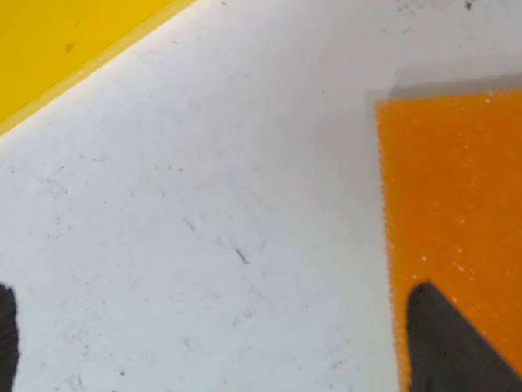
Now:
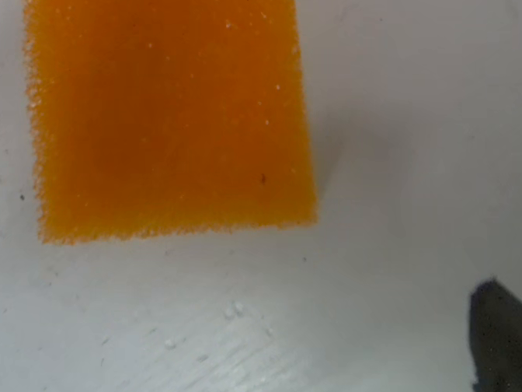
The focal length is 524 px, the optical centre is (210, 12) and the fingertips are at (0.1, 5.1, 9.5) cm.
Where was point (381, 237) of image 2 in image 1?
out of view
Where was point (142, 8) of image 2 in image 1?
[483, 283]
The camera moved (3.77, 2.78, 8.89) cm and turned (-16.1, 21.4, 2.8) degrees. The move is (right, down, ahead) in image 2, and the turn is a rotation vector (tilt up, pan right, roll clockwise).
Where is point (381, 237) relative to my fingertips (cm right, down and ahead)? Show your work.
In image 1: out of view, so can't triangulate
Estimated depth ≈ 13.4 cm
Right of the camera ≈ 4.4 cm
Down from the camera ≈ 5.4 cm
Offset = (right, down, depth) − fingertips = (4.4, 5.4, 13.4) − (0.1, 5.1, 9.5) = (4.3, 0.3, 3.9) cm
Is that point where the fingertips would close? no
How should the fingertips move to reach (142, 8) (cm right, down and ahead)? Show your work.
In image 1: (483, 283)
Lens distortion: small
Without the rotation = (483, 283) rotated by (16.1, -21.4, -2.8) degrees = (260, 91)
Disparity in x = 260 − 142 = 118 px
Pixels from centre = 260 − 210 = 50 px
Depth = (focal length × move right − pixels from centre × move ahead) ÷ disparity = (524 × 3.77 − 50 × 8.89) ÷ 118 = (1975.48 − 444.5) ÷ 118 = 1530.98 ÷ 118 = 13.0 cm
Right of the camera = (x − centre x) × depth ÷ focal length = (142 − 210) × 13.0 ÷ 524 = -1.7 cm
Down from the camera = (y − centre y) × depth ÷ focal length = (8 − 12) × 13.0 ÷ 524 = -0.1 cm
Offset = (right, down, depth) − fingertips = (-1.7, -0.1, 13.0) − (0.1, 5.1, 9.5) = (-1.8, -5.2, 3.5) cm
Is that point where the fingertips would close? no
